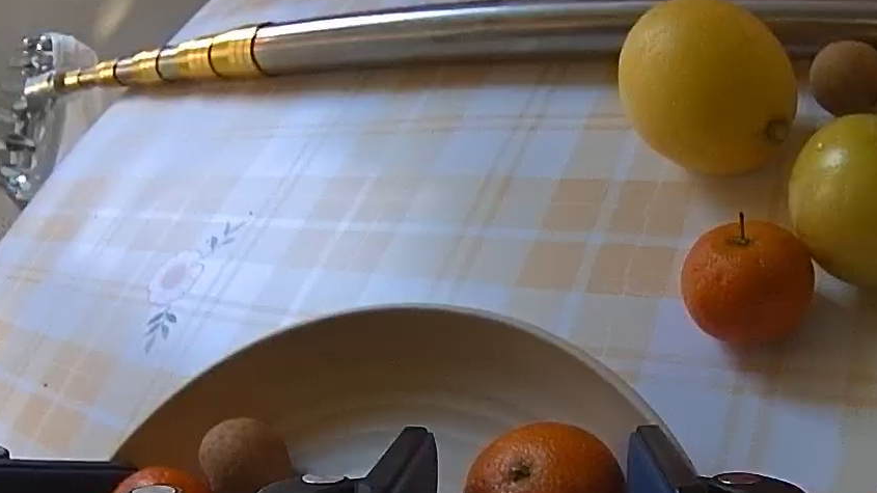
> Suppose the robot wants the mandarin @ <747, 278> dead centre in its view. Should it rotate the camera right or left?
right
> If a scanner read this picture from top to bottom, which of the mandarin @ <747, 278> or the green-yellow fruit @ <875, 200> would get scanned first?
the green-yellow fruit
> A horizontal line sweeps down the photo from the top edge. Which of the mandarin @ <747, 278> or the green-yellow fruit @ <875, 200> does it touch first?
the green-yellow fruit
